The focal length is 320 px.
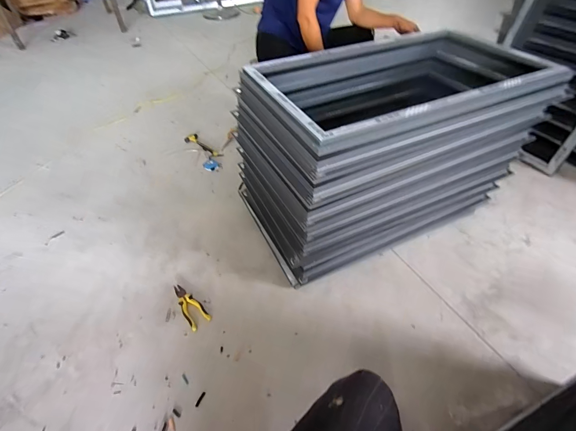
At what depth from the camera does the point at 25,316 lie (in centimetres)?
106.8

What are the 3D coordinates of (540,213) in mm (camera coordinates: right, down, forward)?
(1085, -10, 1390)

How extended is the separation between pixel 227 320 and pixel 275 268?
0.262 m

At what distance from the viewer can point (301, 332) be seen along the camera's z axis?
1.058 m

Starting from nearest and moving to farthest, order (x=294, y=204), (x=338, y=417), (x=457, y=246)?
(x=338, y=417) < (x=294, y=204) < (x=457, y=246)

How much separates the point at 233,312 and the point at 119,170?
1078 millimetres

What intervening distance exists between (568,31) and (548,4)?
5.95 inches

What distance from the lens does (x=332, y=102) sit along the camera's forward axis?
1.247 m

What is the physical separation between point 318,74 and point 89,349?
1178 millimetres

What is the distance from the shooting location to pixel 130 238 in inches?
53.05

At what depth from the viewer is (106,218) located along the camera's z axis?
1.420 meters

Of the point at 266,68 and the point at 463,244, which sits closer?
the point at 266,68

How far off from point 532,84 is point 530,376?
2.732ft

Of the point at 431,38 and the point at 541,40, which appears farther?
the point at 541,40

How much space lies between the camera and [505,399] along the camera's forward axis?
885 mm

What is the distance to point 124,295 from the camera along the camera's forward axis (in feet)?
3.764

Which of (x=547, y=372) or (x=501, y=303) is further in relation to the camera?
(x=501, y=303)

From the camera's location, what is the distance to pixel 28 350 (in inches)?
39.19

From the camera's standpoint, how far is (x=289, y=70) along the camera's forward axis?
1.080m

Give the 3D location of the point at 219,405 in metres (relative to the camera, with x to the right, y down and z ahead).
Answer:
(-0.192, 0.536, 0.908)

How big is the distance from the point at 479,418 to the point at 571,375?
29.0cm

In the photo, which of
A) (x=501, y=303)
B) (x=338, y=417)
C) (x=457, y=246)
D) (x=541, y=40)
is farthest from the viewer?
(x=541, y=40)

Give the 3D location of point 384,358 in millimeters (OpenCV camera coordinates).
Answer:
(291, 433, 975)
